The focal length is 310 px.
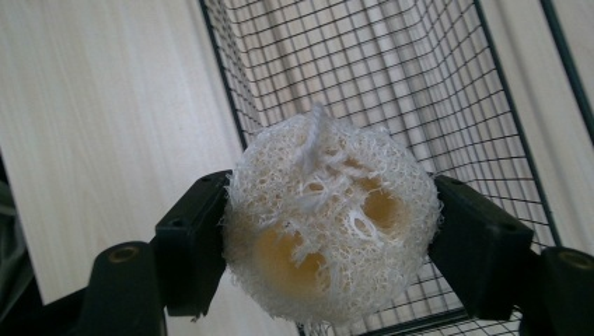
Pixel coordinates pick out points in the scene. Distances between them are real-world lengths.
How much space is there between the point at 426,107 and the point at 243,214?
0.686 feet

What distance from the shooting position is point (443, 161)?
0.24 meters

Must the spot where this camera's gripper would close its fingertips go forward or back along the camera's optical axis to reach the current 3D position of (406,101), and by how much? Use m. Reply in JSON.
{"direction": "forward", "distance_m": 0.128}

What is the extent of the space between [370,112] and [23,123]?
314 mm

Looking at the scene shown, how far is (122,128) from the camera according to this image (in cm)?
26.9

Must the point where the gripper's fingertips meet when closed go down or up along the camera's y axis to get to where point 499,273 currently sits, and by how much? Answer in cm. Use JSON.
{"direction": "down", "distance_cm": 1.7}

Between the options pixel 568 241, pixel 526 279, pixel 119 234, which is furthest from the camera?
pixel 119 234

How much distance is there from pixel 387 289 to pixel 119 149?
26.9 cm

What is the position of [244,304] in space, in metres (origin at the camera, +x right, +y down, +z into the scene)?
(-0.044, 0.115, 0.256)

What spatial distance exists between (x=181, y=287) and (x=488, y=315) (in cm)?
7.1

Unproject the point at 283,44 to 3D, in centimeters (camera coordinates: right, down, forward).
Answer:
(-1.1, -10.3, 25.2)

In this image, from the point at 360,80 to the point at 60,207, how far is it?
11.34 inches

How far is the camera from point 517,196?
0.23 m

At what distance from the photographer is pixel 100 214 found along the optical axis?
27.0 cm

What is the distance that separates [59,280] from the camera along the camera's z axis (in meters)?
0.27

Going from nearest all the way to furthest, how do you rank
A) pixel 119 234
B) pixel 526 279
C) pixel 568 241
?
pixel 526 279 → pixel 568 241 → pixel 119 234

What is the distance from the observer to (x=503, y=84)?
167mm

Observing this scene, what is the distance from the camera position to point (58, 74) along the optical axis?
10.88 inches

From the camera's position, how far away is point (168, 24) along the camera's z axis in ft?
0.87

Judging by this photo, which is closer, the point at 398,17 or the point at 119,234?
the point at 398,17

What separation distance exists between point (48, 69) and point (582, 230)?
1.524 ft

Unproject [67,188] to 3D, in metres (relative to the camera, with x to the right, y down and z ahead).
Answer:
(-0.207, 0.019, 0.274)

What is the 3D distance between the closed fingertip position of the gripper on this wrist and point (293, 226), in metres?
0.04

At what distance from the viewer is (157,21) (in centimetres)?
26.6

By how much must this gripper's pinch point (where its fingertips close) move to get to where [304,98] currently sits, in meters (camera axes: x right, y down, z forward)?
(-0.002, -0.063, 0.138)

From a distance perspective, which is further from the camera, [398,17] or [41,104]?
[41,104]

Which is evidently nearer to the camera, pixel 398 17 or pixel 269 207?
pixel 269 207
